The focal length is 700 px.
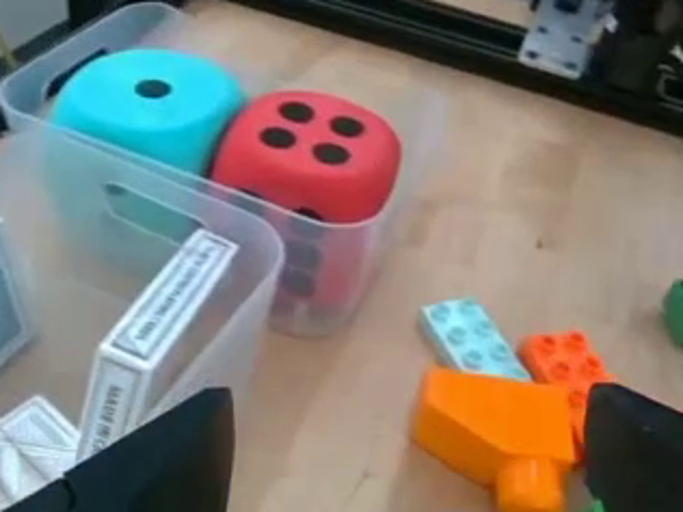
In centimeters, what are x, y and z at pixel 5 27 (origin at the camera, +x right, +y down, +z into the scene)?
(-109.4, -74.5, 230.1)

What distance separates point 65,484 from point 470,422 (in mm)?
233

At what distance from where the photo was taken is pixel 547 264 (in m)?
0.41

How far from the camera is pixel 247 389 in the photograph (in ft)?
1.03

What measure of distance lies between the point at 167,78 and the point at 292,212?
10.8cm

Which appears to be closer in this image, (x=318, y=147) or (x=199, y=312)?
(x=199, y=312)

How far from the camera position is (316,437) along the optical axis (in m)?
0.30

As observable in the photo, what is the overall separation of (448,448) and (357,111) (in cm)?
16.6

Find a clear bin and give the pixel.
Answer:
[124,214]

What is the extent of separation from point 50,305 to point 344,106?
0.17 meters

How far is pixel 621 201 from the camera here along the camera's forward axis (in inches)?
18.56

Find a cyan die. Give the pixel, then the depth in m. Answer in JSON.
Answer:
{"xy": [145, 102], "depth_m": 0.327}

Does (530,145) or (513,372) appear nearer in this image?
(513,372)

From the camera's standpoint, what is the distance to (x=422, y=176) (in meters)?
0.46

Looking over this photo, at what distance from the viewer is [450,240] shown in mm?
415

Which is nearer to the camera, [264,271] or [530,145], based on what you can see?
[264,271]

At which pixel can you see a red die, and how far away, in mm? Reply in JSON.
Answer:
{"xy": [305, 154], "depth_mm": 314}

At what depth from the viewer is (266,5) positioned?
1.987 feet

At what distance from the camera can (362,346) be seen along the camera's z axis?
34.6 centimetres

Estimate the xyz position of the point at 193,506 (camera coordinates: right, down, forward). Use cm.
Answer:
(-1.8, 3.1, 8.5)
